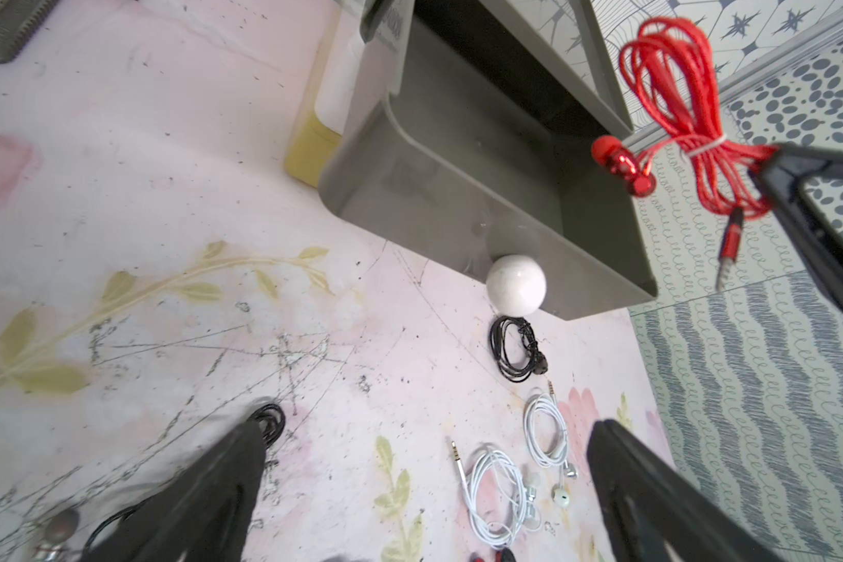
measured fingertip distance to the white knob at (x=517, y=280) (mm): 88
